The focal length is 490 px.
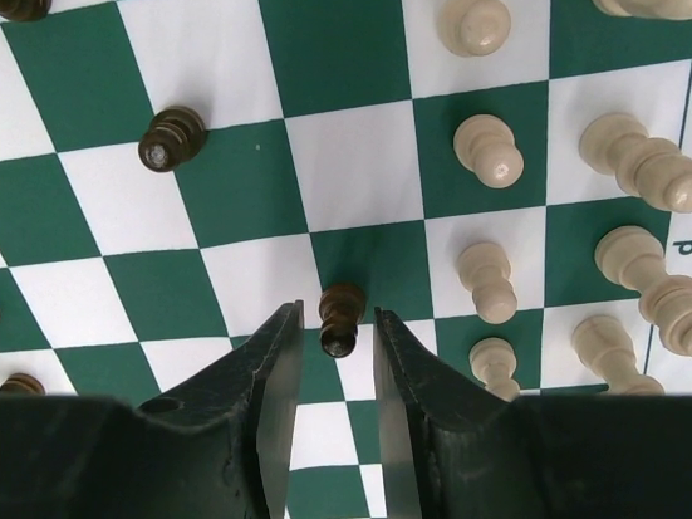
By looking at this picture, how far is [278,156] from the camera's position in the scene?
5.81 inches

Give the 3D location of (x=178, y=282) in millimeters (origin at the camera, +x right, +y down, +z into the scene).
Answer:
(-58, 8, 171)

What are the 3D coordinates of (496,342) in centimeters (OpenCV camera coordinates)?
(5.2, 2.9, 17.0)

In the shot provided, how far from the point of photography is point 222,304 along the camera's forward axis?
174 millimetres

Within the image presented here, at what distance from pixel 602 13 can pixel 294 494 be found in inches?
8.44

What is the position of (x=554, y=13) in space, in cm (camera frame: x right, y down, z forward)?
(5.3, -6.3, 12.5)

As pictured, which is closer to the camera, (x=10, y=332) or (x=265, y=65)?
(x=265, y=65)

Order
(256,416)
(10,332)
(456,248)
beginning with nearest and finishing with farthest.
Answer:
1. (256,416)
2. (456,248)
3. (10,332)

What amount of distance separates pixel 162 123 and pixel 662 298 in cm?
13.5

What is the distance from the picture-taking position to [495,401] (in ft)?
0.258

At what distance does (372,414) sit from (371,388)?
1.4 cm

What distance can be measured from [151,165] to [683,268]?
6.41 inches

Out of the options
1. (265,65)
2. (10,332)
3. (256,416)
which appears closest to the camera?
(256,416)

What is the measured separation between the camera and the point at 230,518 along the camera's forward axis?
0.217ft

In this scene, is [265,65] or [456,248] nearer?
[265,65]

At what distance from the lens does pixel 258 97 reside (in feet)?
0.458

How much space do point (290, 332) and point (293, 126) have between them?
6.0 centimetres

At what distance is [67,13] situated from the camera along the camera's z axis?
0.434 feet

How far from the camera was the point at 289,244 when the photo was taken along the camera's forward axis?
0.161m

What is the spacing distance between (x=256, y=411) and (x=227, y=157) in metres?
0.093

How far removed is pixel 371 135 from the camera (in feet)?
0.468

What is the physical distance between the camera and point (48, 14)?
133 millimetres
